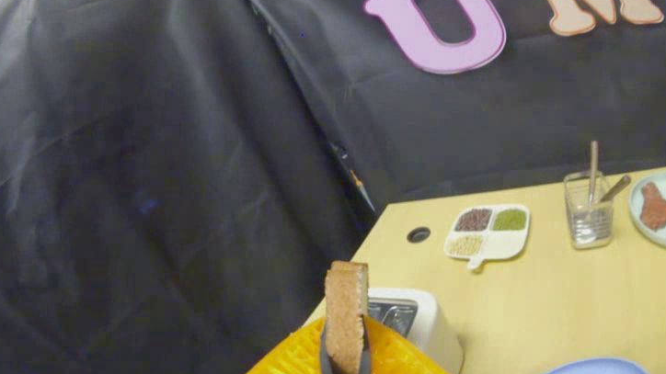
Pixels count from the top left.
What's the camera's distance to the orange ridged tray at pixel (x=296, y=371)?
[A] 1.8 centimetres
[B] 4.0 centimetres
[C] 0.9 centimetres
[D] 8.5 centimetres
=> D
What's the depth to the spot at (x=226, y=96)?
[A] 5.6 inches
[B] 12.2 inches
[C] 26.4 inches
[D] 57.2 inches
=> C
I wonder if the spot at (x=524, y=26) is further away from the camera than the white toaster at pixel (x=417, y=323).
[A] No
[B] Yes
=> B
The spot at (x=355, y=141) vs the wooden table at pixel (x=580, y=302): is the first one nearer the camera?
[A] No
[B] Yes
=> A
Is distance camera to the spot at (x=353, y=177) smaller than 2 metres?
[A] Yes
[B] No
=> A
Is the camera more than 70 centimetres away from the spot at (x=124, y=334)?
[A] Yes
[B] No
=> B
